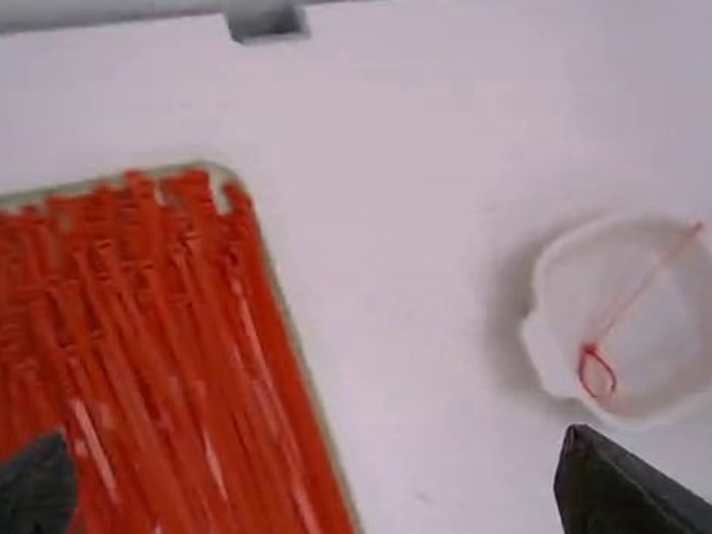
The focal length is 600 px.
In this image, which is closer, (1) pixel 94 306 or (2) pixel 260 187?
(1) pixel 94 306

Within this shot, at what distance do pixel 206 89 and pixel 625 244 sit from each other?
0.359 meters

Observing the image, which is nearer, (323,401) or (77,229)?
(77,229)

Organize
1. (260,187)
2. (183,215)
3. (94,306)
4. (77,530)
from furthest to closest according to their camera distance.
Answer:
(260,187) → (183,215) → (94,306) → (77,530)

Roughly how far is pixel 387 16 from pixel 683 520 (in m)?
0.501

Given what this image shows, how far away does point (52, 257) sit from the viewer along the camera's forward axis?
1.108ft

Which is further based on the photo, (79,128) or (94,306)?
(79,128)

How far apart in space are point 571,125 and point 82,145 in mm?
411

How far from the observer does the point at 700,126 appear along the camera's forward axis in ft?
2.002

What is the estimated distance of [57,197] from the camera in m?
0.350

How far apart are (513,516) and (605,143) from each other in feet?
1.100

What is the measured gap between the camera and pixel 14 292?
324 mm

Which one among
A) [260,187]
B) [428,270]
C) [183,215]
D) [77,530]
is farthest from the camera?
[428,270]

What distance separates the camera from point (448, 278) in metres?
0.448

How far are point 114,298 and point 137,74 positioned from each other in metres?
0.168

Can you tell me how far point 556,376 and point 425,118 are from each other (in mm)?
221

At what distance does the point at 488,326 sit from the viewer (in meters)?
0.448

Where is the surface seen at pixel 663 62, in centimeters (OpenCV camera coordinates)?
(31.4, -21.0, 62.2)

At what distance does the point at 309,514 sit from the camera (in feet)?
1.156

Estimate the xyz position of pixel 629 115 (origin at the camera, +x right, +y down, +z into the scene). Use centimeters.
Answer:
(25.8, -14.4, 57.7)

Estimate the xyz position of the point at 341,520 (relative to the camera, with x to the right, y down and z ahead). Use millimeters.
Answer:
(-9, 150, 359)

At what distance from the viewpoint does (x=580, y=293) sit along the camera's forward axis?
484 millimetres

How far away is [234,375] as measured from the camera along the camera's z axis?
35.8 cm
